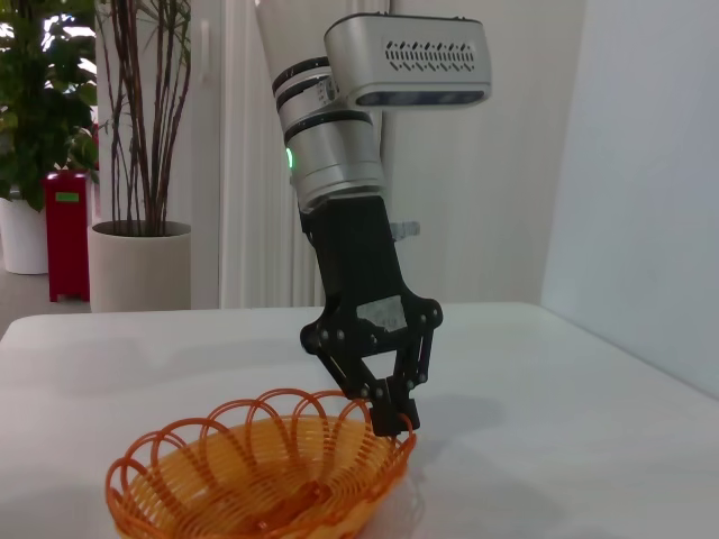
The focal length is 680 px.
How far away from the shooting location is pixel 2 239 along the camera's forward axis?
275.1cm

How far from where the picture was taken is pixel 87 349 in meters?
0.63

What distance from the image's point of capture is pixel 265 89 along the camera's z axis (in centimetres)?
153.2

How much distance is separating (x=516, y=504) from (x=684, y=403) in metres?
0.25

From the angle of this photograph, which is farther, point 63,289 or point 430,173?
point 63,289

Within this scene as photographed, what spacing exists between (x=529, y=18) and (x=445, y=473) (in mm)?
849

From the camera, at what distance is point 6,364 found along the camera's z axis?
23.18 inches

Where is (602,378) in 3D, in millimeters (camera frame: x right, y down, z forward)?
(219, 100, 636)

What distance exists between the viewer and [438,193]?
1.41m

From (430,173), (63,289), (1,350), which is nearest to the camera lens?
(1,350)

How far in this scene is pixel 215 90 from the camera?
154.9cm

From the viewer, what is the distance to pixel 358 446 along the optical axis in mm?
408

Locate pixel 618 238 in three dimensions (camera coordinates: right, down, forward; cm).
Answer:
(27.0, -3.5, 73.5)

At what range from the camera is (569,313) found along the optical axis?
32.20 inches

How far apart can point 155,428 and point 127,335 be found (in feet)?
0.70

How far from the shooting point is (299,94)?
14.62 inches

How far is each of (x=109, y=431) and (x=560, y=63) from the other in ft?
2.65

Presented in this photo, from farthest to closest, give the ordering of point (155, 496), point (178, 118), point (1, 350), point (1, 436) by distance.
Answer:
point (178, 118)
point (1, 350)
point (1, 436)
point (155, 496)

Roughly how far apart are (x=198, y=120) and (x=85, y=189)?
114.1cm

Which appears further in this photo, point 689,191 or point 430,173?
point 430,173

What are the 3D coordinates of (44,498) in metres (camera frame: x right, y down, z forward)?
(-0.187, 0.132, 0.398)

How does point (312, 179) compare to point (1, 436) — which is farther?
point (1, 436)

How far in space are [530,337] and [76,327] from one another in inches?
18.65
